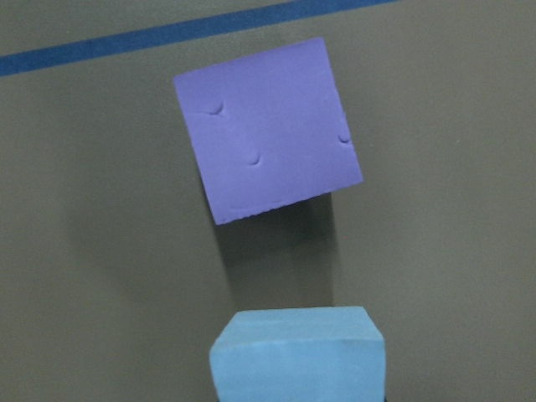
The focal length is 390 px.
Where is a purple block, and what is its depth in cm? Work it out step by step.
Location: (268, 130)
Endpoints: (246, 56), (289, 204)
Apparent span = sqrt((289 - 246)^2 + (204 - 56)^2) = 154 px
Actual span: about 5.9 cm
Depth = focal length * actual span / apparent span = 390 * 5.9 / 154 = 14.9 cm
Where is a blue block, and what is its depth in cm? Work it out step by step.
Location: (298, 353)
Endpoints: (209, 354), (385, 354)
Apparent span = 385 - 209 = 176 px
Actual span: about 5.6 cm
Depth = focal length * actual span / apparent span = 390 * 5.6 / 176 = 12.4 cm
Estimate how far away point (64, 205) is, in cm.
20.3
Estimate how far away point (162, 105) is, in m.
0.204
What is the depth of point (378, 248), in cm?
21.7
